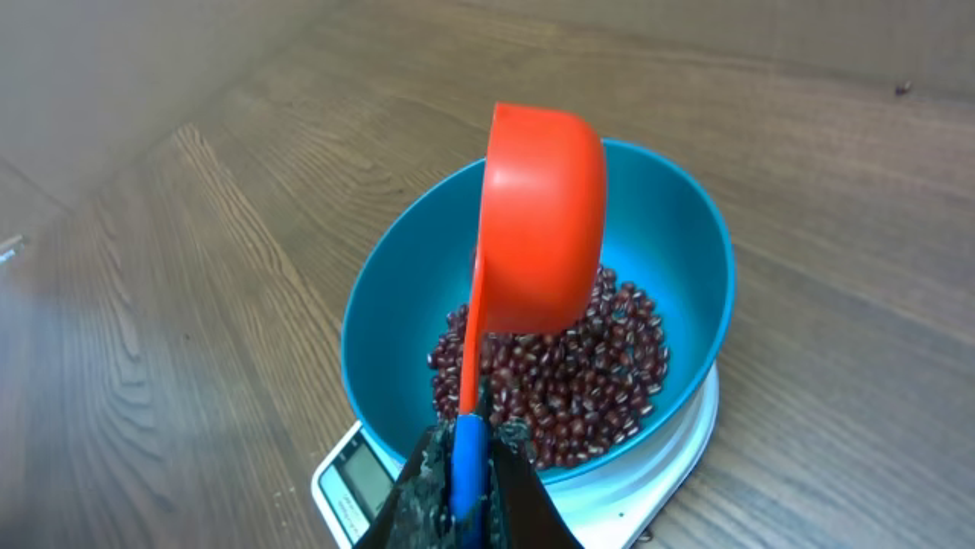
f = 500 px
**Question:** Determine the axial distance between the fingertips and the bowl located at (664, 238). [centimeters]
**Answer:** 14.6 centimeters

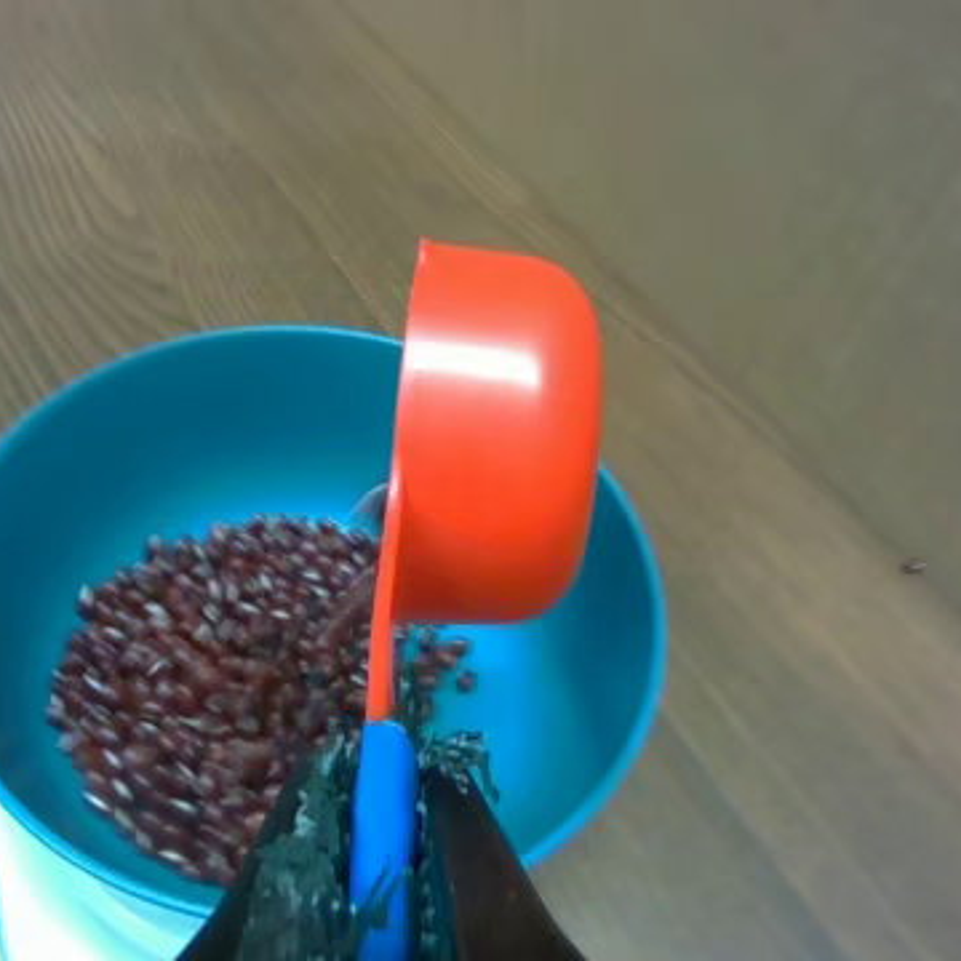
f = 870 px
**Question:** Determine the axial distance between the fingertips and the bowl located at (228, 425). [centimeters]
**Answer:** 17.9 centimeters

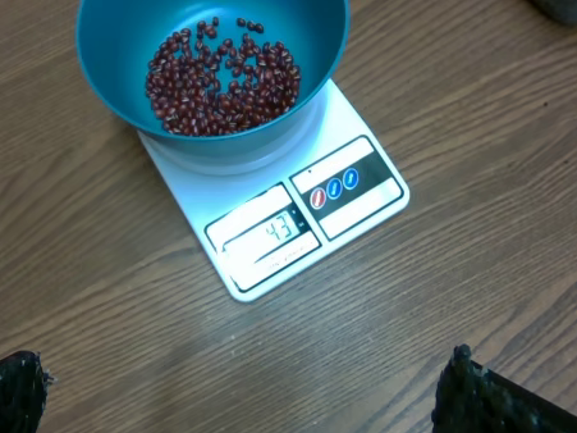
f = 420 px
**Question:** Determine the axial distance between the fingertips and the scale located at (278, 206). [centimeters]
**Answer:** 21.1 centimeters

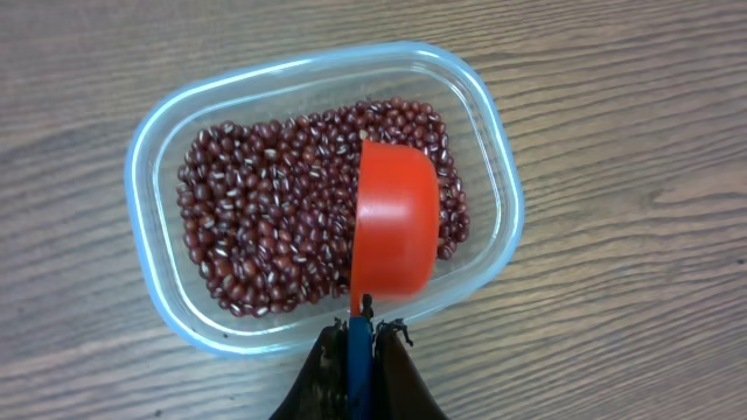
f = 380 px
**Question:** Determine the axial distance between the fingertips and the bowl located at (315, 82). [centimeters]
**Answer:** 10.3 centimeters

